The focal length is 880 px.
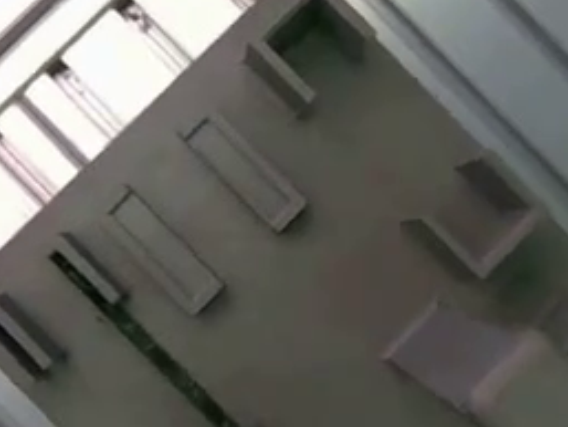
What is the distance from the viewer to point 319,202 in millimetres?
365

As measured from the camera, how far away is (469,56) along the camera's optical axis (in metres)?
0.379

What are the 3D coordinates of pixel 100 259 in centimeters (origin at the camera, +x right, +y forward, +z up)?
(-7.5, 35.7, -1.9)

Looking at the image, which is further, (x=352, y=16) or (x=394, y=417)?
(x=394, y=417)

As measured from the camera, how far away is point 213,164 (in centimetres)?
35.5

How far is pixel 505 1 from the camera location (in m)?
0.381

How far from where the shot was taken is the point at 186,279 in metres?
0.352

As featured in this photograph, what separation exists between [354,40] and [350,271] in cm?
9.4

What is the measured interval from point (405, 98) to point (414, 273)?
7.3 centimetres

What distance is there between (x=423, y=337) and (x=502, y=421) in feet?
0.386

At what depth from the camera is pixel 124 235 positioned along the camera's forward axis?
0.350 meters

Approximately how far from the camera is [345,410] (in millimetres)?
365

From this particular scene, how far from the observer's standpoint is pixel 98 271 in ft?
1.130

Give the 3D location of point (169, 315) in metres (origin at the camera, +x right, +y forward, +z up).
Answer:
(-0.047, 0.360, -0.042)

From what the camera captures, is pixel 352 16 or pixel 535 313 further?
pixel 535 313

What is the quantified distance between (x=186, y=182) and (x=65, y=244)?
56mm
